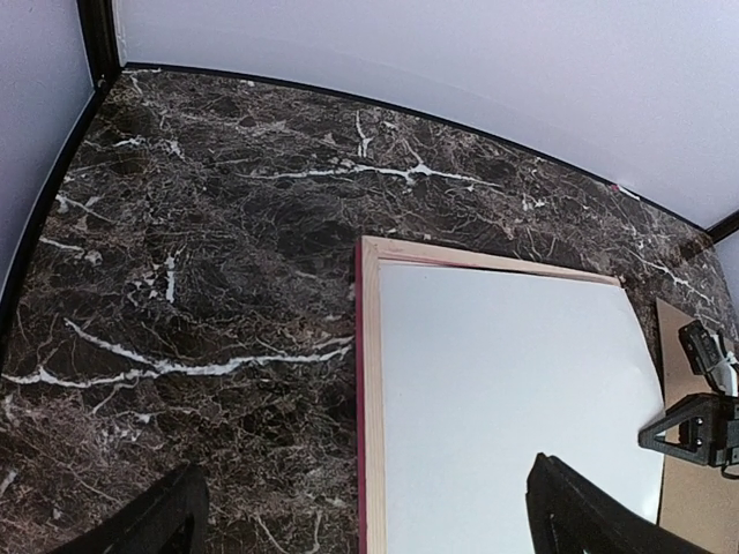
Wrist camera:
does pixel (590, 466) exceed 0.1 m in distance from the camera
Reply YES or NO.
YES

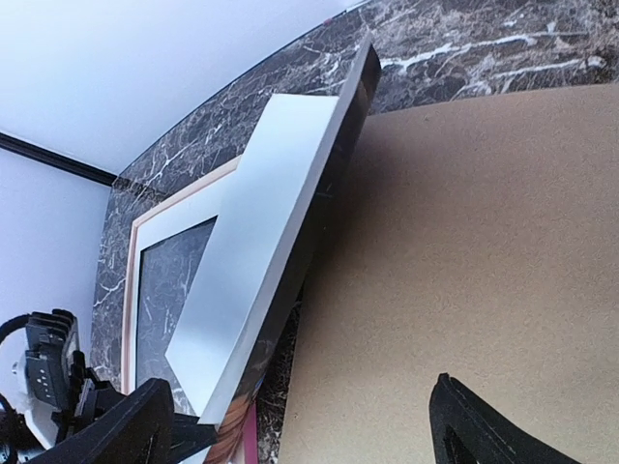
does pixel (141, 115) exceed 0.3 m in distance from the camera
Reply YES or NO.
YES

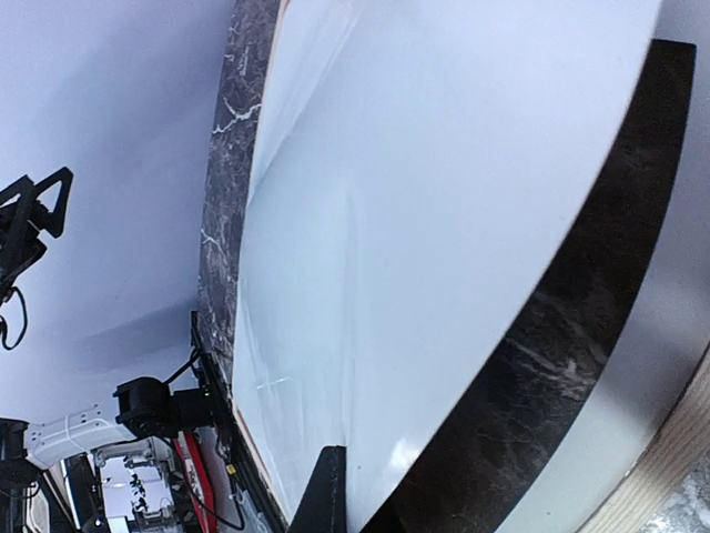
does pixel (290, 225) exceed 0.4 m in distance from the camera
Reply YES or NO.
NO

